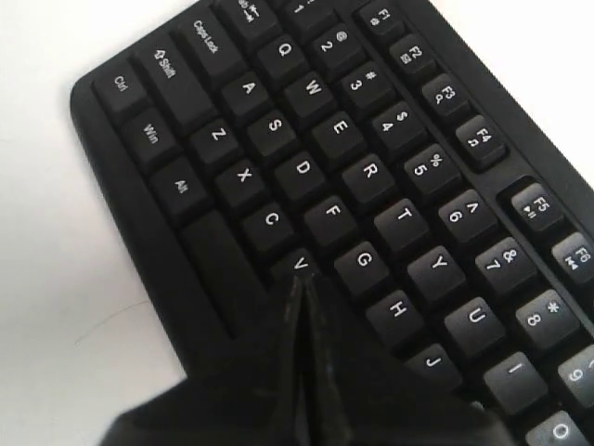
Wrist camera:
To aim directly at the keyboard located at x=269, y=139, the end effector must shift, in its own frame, up.
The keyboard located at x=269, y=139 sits 7 centimetres from the gripper's fingertips.
